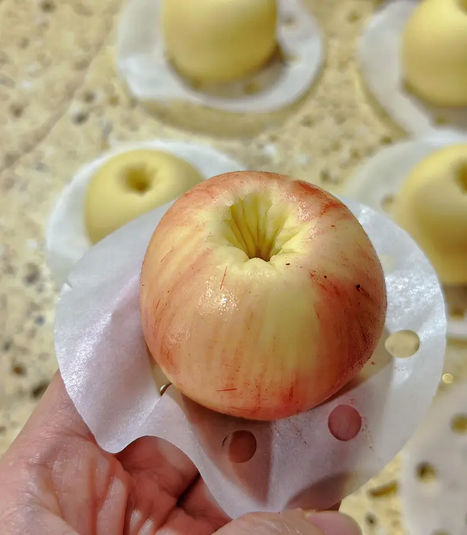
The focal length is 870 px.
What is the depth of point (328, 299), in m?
0.197
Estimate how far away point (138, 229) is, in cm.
24.5
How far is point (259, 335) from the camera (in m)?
0.196
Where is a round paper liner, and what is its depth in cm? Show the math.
Location: (201, 430)
Edges: (58, 358), (429, 400)
Size in pixels = √((429 − 58)² + (400 − 358)²) = 373 px
Actual size ≈ 9.7 cm
Depth = focal length × actual size ÷ size in pixels = 870 × 9.7 ÷ 373 = 22.6 cm
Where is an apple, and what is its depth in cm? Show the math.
Location: (261, 296)
Edges: (184, 194), (334, 392)
Size in pixels = √((334 − 184)² + (392 − 194)²) = 248 px
Actual size ≈ 5.8 cm
Depth = focal length × actual size ÷ size in pixels = 870 × 5.8 ÷ 248 = 20.3 cm
